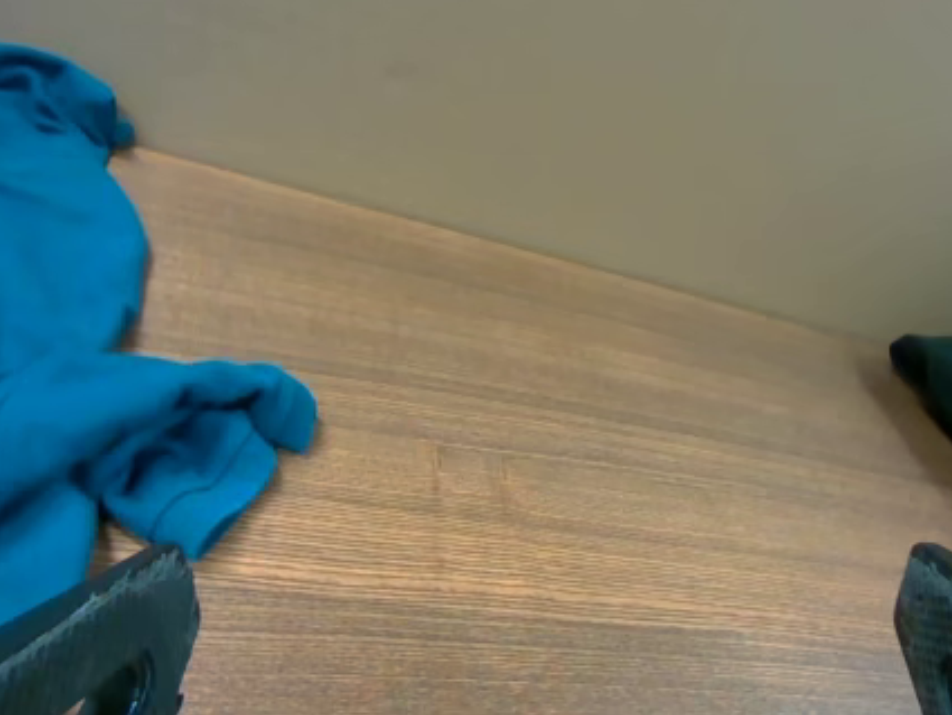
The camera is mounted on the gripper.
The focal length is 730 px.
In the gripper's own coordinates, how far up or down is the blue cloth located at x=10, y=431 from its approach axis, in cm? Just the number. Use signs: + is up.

-6.9

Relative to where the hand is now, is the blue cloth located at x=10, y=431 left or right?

left

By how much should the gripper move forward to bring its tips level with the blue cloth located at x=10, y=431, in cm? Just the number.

13.2

